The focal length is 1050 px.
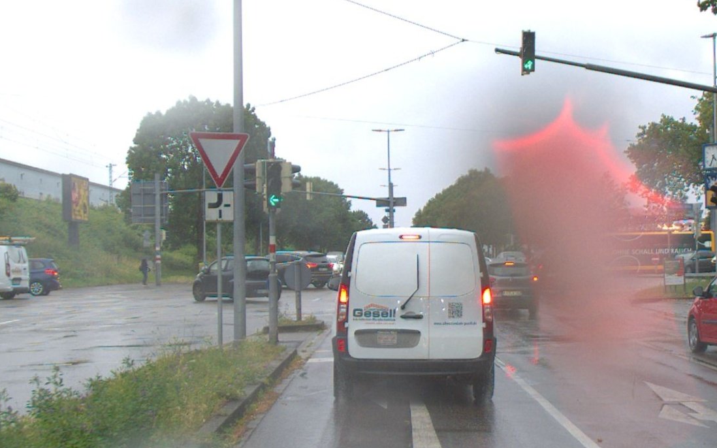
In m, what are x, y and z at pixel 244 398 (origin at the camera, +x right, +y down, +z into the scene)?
(-1.09, 1.60, 10.17)

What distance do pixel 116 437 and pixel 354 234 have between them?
5065 mm

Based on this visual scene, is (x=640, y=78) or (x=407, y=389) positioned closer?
(x=407, y=389)

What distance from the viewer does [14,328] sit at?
989 inches

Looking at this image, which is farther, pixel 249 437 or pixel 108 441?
pixel 249 437

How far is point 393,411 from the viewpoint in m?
10.5

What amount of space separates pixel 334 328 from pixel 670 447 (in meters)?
3.69

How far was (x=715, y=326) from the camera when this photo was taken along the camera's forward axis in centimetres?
1627

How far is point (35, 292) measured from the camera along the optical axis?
40192 millimetres

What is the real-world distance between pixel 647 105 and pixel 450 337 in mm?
13381

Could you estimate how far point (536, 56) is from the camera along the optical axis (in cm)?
2262

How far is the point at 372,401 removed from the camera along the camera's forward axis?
1061 cm

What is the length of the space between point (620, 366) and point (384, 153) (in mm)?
5617

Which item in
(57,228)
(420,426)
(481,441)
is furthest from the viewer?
(57,228)

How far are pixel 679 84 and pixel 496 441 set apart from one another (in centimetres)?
1644

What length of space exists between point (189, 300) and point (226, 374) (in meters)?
2.74

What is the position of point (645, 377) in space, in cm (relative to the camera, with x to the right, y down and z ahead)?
(364, 185, 1317)

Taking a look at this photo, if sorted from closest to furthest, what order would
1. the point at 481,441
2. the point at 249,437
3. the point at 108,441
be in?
the point at 108,441 < the point at 249,437 < the point at 481,441

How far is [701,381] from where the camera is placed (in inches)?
509

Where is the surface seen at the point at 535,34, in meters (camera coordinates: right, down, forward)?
(3.77, -3.83, 22.36)

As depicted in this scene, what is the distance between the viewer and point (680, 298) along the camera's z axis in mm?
33231

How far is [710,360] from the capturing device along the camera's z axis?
50.2ft

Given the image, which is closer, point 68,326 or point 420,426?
point 420,426
